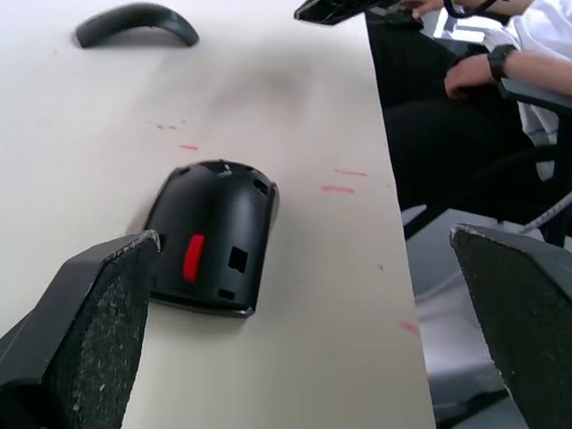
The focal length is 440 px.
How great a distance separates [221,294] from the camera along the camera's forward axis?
0.180m

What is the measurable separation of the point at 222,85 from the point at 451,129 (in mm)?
629

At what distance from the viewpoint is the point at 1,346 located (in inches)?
2.43

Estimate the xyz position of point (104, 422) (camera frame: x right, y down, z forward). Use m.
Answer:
(-0.029, 0.033, 0.069)

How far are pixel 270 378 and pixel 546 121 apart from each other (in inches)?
33.33

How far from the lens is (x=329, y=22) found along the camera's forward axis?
35.6 centimetres

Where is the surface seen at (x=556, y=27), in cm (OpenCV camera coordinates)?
(54.2, -37.5, 88.9)

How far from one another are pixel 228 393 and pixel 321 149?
0.598 feet

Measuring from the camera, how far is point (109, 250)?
82mm

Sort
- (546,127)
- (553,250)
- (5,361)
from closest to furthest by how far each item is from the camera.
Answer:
(5,361), (553,250), (546,127)

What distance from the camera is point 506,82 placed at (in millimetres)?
771

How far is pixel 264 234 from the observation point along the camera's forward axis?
0.687ft

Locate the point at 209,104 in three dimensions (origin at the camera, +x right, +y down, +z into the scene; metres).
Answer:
(-0.058, -0.082, 0.328)

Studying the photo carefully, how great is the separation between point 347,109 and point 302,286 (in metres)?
0.184

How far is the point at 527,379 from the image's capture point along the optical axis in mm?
79

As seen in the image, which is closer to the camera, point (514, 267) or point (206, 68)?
point (514, 267)

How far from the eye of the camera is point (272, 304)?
0.199 meters

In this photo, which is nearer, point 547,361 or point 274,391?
point 547,361

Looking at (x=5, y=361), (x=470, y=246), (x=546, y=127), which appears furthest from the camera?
(x=546, y=127)

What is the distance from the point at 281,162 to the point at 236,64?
0.152m

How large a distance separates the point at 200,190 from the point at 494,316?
149mm

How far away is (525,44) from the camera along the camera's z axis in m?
0.889

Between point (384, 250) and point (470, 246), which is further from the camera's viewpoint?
point (384, 250)
